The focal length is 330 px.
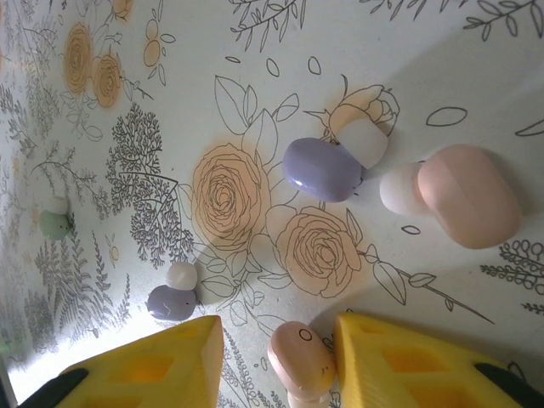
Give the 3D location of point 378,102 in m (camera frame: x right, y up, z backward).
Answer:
(0.027, 0.026, -0.085)

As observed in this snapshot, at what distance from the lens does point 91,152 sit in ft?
0.618

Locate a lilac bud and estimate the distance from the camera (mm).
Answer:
(323,168), 80 mm

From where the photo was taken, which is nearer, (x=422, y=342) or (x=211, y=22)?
(x=422, y=342)

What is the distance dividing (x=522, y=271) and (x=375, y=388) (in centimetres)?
3.9

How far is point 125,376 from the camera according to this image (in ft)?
0.218

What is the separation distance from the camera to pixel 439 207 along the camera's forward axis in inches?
2.61

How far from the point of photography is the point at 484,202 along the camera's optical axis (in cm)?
6.1

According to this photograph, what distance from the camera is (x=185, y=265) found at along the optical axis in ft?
0.424

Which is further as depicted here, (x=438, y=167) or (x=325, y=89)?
(x=325, y=89)

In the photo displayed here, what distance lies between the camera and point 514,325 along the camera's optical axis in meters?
0.069

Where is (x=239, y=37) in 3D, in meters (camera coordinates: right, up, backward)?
(-0.012, 0.057, -0.113)

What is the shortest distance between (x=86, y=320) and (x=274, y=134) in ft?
0.590

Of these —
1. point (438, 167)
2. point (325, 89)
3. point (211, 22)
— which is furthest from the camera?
point (211, 22)

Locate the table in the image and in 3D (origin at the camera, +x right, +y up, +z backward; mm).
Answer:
(255, 85), at (-6, 39, -110)

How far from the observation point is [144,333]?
0.162 meters

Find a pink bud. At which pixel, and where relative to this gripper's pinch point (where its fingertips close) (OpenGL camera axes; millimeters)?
(302,361), offset (6, -8, 2)

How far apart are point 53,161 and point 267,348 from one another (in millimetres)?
201

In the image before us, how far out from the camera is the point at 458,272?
0.075 m
